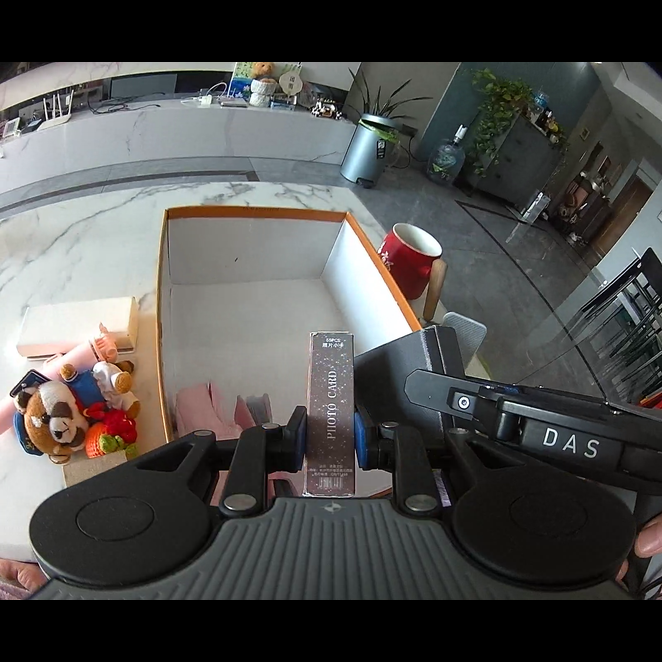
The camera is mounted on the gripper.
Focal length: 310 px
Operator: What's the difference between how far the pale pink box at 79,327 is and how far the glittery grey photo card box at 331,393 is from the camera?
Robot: 10.0 centimetres
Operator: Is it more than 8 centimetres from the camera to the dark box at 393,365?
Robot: Yes
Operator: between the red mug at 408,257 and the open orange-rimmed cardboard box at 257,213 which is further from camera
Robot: The red mug
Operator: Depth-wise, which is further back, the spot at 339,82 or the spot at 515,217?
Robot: The spot at 515,217
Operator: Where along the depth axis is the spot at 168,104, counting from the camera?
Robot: 105.1 centimetres
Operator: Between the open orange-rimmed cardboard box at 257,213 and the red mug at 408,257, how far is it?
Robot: 20.4 centimetres
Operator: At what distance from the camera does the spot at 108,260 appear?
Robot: 32.3 centimetres
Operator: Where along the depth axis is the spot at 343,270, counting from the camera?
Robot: 36.2 centimetres
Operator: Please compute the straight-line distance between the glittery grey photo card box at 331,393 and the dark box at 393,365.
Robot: 4.3 centimetres
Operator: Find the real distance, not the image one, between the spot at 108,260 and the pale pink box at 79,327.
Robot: 13.6 centimetres
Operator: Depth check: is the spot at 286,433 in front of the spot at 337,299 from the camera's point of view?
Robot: Yes
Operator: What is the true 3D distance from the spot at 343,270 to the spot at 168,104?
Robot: 151.8 centimetres
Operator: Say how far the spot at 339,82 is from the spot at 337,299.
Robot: 172.1 centimetres
